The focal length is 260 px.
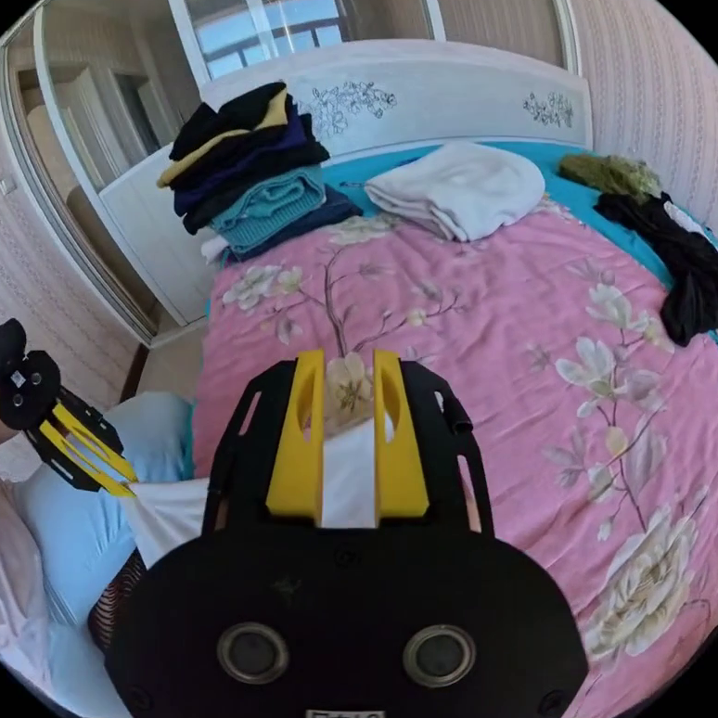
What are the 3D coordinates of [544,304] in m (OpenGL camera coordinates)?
(0.284, 0.081, -0.334)

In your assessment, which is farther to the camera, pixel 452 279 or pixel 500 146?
pixel 500 146

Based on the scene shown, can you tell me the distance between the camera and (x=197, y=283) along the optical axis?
1.33 m

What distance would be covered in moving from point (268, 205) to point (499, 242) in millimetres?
485

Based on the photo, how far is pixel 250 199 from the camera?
1.563ft

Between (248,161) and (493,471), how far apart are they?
67.8cm

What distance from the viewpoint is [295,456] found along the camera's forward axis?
0.07 metres

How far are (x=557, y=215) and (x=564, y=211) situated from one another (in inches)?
2.45

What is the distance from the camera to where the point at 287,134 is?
411 mm

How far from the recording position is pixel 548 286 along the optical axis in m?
0.35

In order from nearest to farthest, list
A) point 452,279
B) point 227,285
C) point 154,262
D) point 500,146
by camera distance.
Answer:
1. point 452,279
2. point 227,285
3. point 500,146
4. point 154,262

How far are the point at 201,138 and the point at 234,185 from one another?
0.504 feet

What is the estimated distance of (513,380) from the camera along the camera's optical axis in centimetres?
28.1

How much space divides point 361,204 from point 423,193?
25.3 cm

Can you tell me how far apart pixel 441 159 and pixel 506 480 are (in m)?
0.70

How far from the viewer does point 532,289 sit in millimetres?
354

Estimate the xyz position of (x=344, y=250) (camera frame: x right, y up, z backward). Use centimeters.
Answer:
(-2.8, 21.6, -49.4)

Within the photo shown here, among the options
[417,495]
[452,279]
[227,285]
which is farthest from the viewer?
[227,285]

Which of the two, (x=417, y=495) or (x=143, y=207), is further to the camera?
(x=143, y=207)

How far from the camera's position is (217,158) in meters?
0.41

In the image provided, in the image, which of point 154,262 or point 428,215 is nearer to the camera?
point 428,215

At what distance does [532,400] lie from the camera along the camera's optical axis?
26.3 cm

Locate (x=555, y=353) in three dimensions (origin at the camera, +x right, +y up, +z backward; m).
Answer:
(0.259, 0.005, -0.288)
